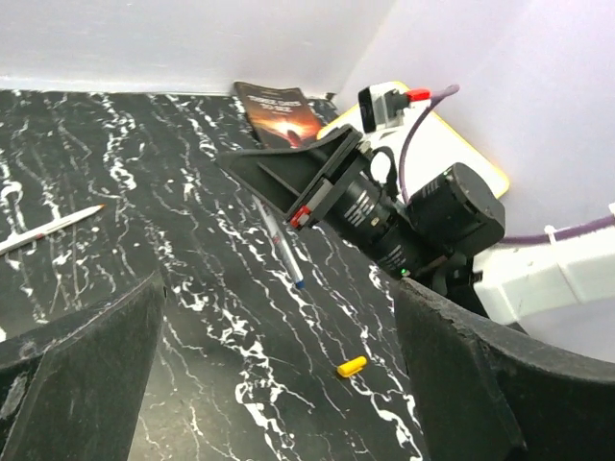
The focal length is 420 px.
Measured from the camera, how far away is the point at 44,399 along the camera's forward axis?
7.3 centimetres

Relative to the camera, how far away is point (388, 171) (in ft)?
1.296

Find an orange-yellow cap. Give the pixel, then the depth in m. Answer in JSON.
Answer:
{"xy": [351, 366], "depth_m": 0.498}

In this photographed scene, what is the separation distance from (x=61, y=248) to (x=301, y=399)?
0.306m

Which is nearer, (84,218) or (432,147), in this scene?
(84,218)

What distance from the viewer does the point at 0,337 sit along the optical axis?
1.136 feet

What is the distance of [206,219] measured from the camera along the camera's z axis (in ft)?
1.808

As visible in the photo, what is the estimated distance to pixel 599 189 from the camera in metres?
0.669

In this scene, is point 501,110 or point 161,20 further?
point 501,110

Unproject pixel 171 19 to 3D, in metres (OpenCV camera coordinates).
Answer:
(-0.210, -0.326, 0.628)

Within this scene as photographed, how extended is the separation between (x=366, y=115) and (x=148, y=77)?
1.494ft

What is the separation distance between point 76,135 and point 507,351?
59.4cm

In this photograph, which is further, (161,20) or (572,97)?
(572,97)

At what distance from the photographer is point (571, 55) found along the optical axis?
66.9 cm

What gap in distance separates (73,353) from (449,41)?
34.33 inches

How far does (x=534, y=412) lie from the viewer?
6.7 centimetres

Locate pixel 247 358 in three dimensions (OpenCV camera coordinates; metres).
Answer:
(-0.066, 0.140, 0.450)

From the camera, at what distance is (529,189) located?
2.420 feet
